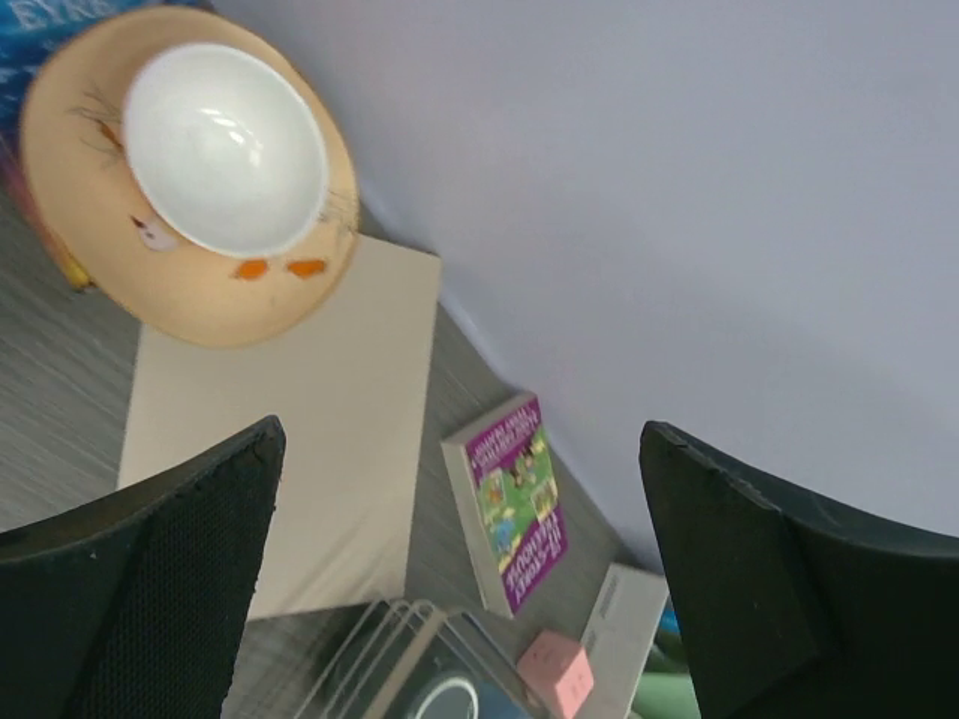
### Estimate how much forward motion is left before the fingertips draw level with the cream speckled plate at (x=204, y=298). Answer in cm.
19.0 centimetres

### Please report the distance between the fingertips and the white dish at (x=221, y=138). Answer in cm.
27.5 centimetres

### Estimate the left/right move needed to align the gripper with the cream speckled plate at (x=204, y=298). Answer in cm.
17.1 centimetres to the left

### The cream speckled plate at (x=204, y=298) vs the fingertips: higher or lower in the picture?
higher

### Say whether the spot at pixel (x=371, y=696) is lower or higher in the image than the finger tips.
lower

